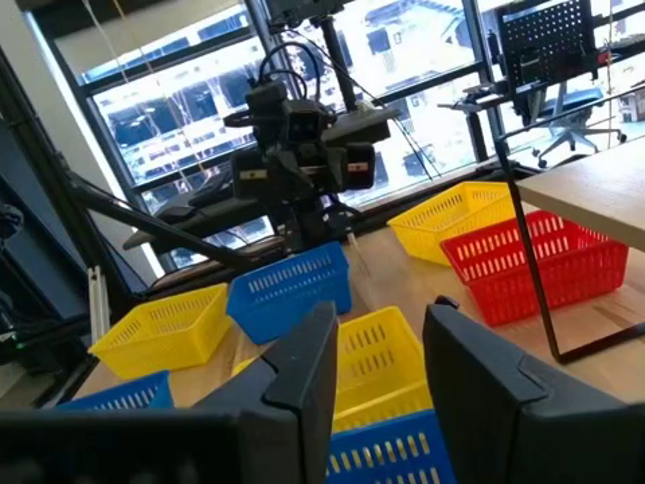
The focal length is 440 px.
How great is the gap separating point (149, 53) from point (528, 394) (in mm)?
3729

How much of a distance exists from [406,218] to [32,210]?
2694mm

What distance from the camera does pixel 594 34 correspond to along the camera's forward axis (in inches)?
81.92

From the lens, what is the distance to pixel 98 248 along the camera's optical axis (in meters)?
0.742

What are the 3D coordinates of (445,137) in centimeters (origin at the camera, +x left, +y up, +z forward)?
(-100.7, 85.0, 351.4)

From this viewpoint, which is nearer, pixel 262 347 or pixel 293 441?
pixel 293 441

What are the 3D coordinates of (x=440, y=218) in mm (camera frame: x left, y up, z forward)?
(-179, 36, 654)

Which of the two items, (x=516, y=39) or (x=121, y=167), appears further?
(x=121, y=167)

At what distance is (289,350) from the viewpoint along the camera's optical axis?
0.076m

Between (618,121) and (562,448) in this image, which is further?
(618,121)

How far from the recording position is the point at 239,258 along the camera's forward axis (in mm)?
777

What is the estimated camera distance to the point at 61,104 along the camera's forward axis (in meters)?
3.108

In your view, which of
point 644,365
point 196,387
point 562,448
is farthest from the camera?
point 196,387

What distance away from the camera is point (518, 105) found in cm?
226.6

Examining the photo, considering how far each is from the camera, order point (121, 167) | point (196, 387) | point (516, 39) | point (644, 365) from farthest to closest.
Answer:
1. point (121, 167)
2. point (516, 39)
3. point (196, 387)
4. point (644, 365)

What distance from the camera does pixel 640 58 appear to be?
2850mm

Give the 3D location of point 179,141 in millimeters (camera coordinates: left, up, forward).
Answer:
(1118, 785, 3453)

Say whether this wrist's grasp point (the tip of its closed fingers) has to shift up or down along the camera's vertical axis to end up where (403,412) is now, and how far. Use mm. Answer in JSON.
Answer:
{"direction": "down", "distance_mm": 94}

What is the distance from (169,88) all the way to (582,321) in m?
3.498

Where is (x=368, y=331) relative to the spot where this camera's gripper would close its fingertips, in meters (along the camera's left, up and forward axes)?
(-0.027, -0.061, 0.278)

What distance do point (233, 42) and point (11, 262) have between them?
210.3 centimetres

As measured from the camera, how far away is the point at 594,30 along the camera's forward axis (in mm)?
2051

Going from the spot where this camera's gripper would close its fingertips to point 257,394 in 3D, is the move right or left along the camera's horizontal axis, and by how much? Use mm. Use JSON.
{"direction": "left", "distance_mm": 24}

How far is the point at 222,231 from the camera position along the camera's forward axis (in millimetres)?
1140

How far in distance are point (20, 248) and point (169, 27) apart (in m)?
1.865

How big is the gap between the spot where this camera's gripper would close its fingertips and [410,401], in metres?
0.200

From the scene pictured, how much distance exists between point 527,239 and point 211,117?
3.403m
